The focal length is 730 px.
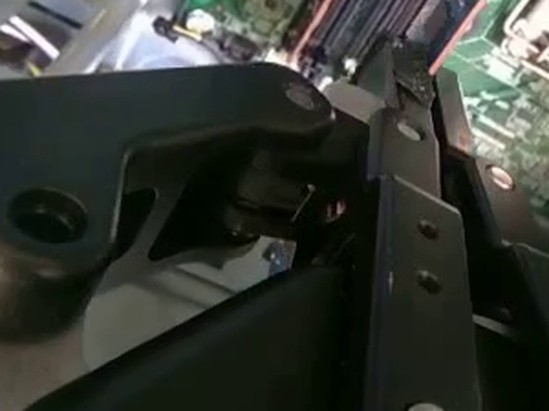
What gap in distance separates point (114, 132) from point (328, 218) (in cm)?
3.8

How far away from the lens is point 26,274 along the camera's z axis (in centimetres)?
6.9

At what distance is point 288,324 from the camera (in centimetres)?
7.9

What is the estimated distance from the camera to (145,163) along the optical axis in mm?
90

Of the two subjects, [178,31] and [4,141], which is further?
[178,31]

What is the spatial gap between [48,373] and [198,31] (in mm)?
179

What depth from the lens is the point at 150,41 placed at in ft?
0.827

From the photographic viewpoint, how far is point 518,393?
82 mm

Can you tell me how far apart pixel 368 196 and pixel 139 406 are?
0.150ft

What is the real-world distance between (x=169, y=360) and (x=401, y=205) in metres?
0.038

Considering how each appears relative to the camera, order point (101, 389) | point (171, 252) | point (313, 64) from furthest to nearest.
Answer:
point (313, 64) → point (171, 252) → point (101, 389)

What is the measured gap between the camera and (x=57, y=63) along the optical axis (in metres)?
0.203

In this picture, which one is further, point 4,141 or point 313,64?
point 313,64

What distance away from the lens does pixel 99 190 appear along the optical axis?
79 mm

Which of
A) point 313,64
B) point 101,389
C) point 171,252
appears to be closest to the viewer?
point 101,389

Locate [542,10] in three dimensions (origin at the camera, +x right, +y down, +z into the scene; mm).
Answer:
(84, -61, 214)

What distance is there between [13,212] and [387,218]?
42 mm

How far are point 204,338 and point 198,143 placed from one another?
0.098 ft

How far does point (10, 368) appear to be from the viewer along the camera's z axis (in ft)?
0.235

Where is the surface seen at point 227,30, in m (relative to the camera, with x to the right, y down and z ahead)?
(-0.015, -0.058, 0.237)

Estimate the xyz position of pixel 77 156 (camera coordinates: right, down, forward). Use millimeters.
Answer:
(-21, -6, 82)

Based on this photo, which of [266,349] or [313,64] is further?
[313,64]

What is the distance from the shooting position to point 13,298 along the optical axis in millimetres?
70
